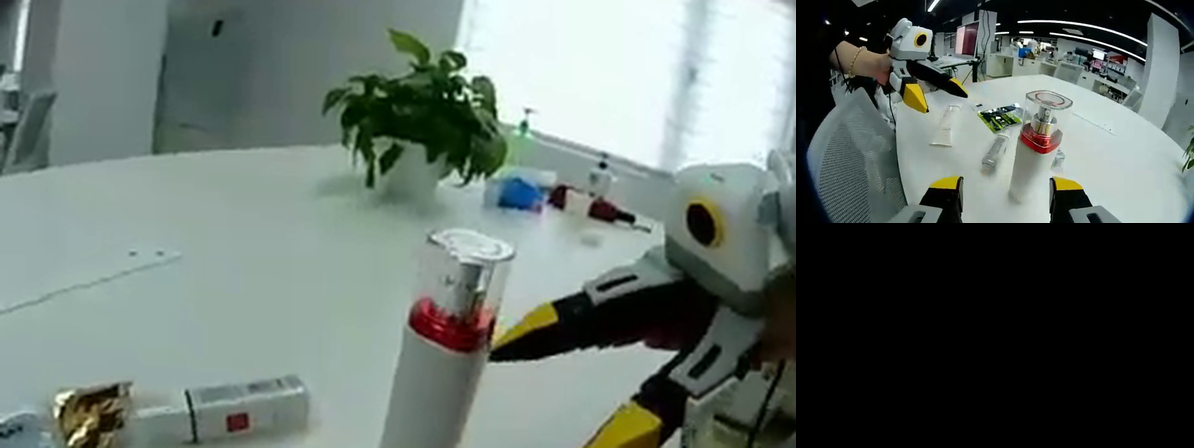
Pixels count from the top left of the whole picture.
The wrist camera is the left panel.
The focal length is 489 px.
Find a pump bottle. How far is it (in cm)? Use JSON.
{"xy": [437, 368], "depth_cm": 23.6}
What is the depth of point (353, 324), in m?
0.492
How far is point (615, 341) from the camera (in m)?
0.269
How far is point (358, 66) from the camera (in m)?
2.674
